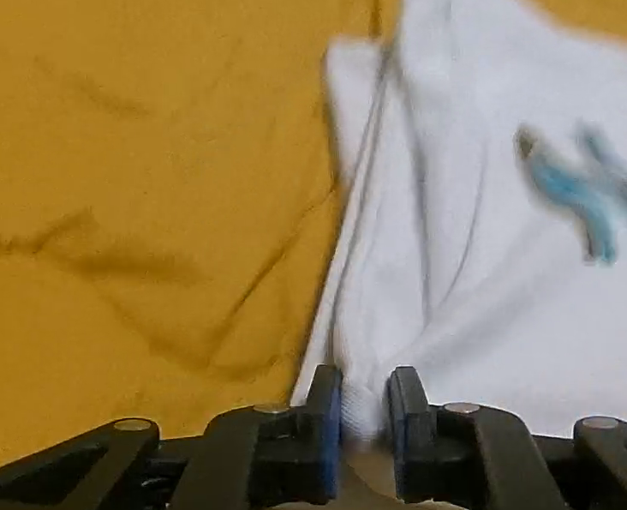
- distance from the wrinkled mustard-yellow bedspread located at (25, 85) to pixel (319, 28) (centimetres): 14.4
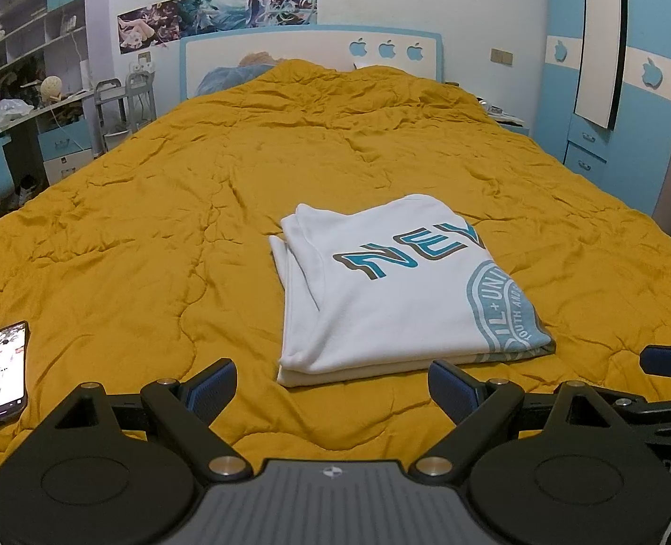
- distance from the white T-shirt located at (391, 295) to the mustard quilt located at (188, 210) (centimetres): 39.4
